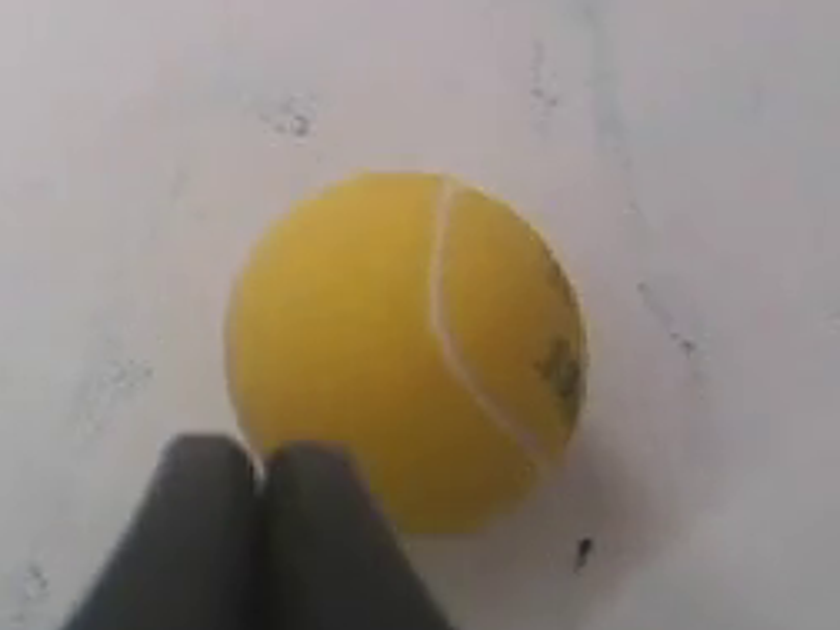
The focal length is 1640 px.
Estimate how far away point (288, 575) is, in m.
0.10
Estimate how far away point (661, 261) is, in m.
0.31
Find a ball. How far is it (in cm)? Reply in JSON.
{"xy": [405, 345], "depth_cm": 25.1}
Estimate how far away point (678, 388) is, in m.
0.30
